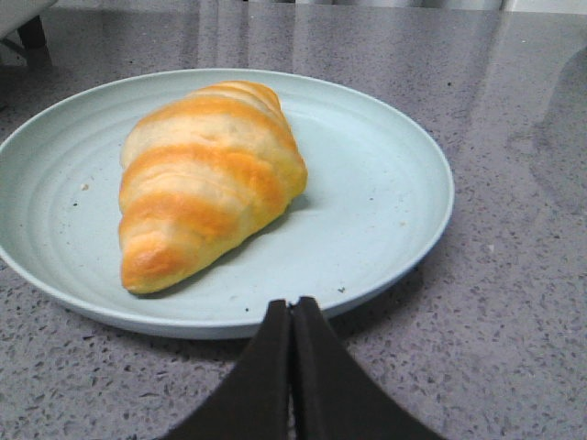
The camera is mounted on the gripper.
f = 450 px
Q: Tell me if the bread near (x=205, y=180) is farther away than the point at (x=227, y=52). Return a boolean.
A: false
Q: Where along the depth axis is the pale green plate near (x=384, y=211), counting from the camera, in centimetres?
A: I'd estimate 22.5 cm.
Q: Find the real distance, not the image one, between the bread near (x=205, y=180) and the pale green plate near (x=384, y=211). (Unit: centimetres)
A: The distance is about 9.2 cm.
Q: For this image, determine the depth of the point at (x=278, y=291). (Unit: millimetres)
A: About 182 mm from the camera.
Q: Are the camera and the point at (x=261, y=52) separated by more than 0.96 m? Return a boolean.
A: false
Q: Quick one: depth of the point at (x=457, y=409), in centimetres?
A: The point at (x=457, y=409) sits about 14.9 cm away.
